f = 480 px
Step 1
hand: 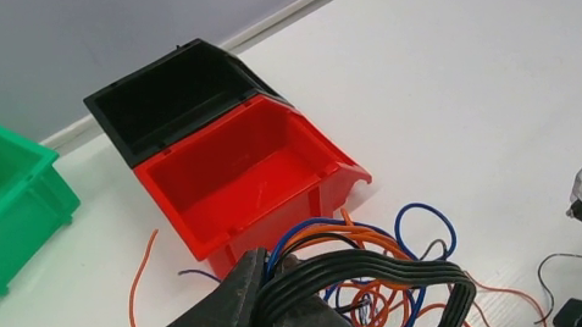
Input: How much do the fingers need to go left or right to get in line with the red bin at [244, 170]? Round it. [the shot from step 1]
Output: Left by 4 cm
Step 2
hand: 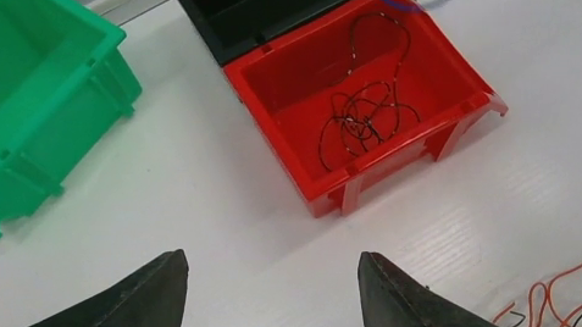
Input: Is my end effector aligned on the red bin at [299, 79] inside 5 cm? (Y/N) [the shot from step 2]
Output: N
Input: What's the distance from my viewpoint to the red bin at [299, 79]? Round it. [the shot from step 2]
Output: 38 cm
